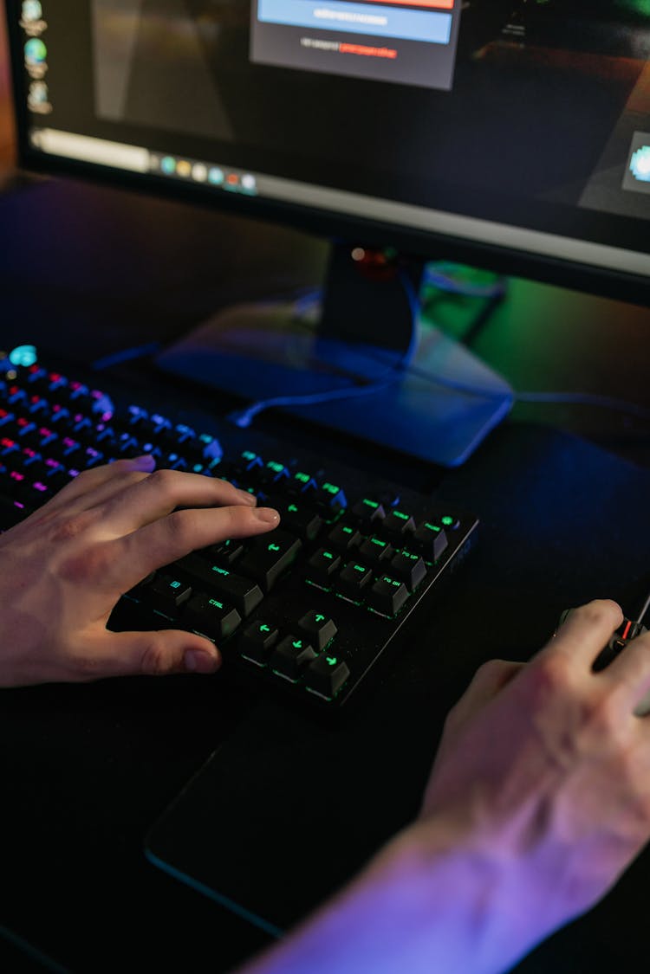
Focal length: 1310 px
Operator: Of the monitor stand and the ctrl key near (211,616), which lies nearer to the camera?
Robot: The ctrl key.
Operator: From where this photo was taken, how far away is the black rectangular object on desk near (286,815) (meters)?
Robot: 0.532 m.
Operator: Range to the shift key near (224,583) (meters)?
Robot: 0.598 m.
